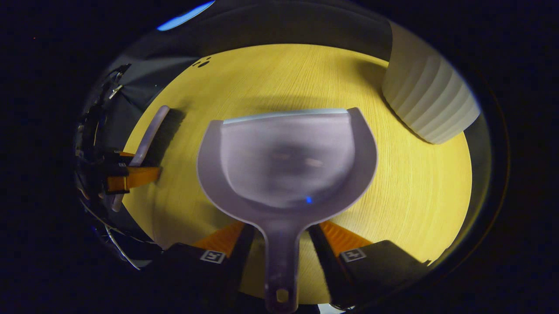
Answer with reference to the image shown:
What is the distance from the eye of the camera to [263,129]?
7.40 inches

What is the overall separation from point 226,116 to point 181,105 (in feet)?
0.664

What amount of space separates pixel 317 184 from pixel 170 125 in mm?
377

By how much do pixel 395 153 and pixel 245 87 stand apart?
13.23 inches

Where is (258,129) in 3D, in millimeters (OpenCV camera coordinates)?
(-31, -49, 189)

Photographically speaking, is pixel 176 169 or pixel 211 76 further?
pixel 211 76

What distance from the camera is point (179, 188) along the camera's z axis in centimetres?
21.3

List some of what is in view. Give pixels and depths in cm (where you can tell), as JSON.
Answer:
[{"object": "lilac dustpan", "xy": [286, 161], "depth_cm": 18.2}, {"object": "white ribbed garbage bin", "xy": [430, 102]}, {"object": "broom", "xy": [150, 131]}]

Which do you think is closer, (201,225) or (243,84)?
(201,225)

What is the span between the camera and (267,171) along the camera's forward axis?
0.601 feet

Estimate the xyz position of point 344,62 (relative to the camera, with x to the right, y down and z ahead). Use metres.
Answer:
(0.179, -0.311, 0.267)

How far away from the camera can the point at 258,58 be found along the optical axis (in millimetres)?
317

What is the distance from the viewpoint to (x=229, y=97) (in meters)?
0.265

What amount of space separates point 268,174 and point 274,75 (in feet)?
0.867

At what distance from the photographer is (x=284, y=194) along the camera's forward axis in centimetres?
17.3

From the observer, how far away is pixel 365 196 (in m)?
0.166

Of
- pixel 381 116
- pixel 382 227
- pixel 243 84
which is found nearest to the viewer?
pixel 382 227

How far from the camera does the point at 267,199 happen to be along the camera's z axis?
174 millimetres
